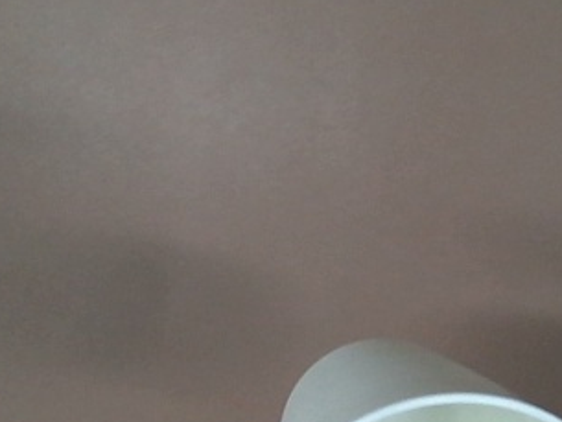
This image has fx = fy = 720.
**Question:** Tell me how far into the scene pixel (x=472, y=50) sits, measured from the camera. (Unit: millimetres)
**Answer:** 337 mm

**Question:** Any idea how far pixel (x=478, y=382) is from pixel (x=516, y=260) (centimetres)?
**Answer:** 20.0 cm

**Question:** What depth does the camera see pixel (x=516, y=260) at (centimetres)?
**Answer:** 33.8 cm

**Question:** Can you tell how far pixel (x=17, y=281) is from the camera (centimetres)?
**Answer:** 39.2 cm

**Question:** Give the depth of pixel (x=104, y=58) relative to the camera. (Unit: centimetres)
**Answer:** 37.4 cm

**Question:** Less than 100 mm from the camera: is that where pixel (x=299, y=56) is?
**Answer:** No

